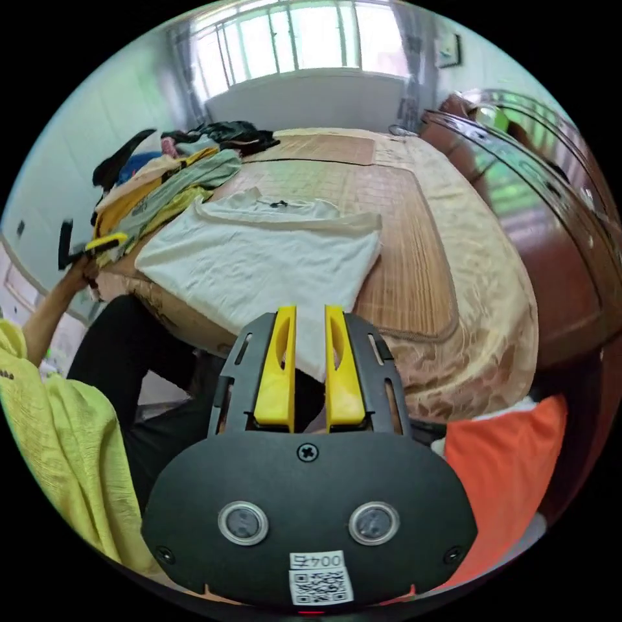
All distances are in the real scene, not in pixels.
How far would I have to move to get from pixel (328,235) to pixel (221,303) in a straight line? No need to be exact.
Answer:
~25cm
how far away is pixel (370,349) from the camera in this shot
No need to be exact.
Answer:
~8cm
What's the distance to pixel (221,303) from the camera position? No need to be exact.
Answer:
~30cm
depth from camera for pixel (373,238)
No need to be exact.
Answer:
~33cm
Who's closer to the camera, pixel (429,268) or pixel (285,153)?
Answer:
pixel (429,268)
